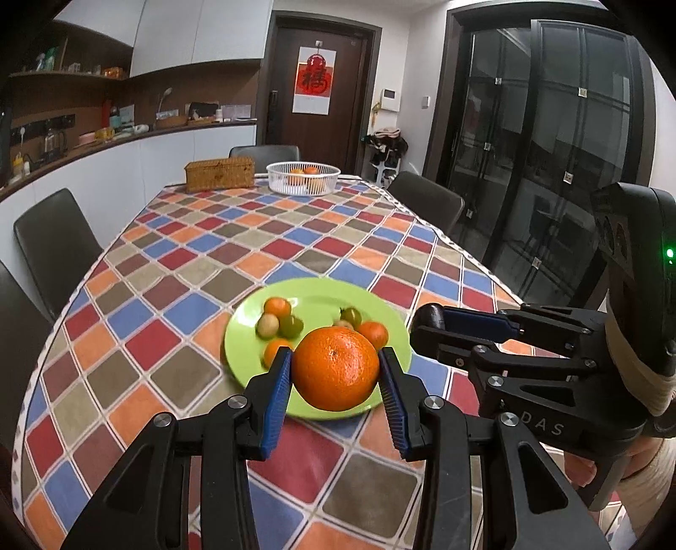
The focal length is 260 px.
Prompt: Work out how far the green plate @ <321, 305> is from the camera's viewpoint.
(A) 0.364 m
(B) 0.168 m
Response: A

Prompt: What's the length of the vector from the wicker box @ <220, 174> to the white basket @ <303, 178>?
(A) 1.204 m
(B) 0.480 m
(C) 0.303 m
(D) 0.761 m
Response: C

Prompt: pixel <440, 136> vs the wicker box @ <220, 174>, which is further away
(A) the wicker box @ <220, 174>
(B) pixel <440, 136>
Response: B

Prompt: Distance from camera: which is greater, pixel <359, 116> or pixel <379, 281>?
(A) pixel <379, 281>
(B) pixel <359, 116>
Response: B

